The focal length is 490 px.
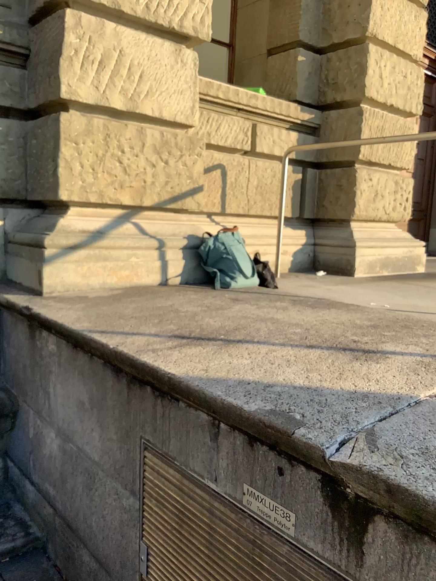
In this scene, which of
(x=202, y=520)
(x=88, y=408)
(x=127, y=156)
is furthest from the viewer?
(x=127, y=156)

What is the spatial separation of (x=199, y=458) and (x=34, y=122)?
208cm

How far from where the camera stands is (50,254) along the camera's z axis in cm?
242

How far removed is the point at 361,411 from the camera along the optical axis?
1085 millimetres

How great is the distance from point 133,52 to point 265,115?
5.25 ft

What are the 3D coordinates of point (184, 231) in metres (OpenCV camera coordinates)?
(-0.21, -0.33, 3.09)

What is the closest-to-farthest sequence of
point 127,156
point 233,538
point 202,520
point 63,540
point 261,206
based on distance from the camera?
point 233,538, point 202,520, point 63,540, point 127,156, point 261,206

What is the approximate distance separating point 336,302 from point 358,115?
2.46m

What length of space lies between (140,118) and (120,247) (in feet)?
2.49

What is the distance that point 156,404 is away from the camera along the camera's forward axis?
1622 mm

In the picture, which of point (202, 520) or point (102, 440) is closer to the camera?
point (202, 520)

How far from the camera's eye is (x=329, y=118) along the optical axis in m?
4.38

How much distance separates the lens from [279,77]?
4.44 metres

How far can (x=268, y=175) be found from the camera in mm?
4125

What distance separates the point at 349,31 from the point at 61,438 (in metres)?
3.96

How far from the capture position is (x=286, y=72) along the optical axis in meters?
4.38

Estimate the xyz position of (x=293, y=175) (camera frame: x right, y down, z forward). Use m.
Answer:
(0.67, -0.97, 4.31)

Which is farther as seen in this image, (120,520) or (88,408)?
(88,408)

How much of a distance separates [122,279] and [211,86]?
1.81m

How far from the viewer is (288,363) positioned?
1412mm

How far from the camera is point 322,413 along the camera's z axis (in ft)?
3.51

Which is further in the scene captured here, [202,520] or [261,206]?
[261,206]

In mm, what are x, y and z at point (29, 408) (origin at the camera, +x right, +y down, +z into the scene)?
(-1010, 670, 2615)
